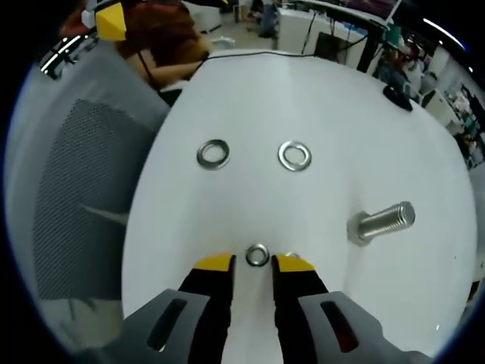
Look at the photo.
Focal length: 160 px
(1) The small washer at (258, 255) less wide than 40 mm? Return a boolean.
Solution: True
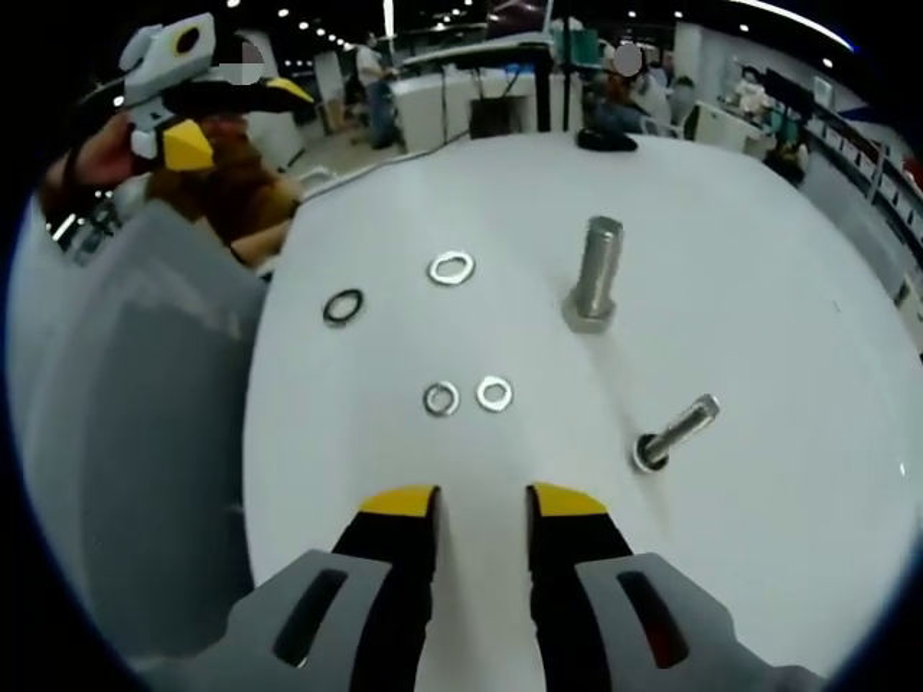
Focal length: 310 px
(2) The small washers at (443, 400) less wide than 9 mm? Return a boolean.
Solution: False
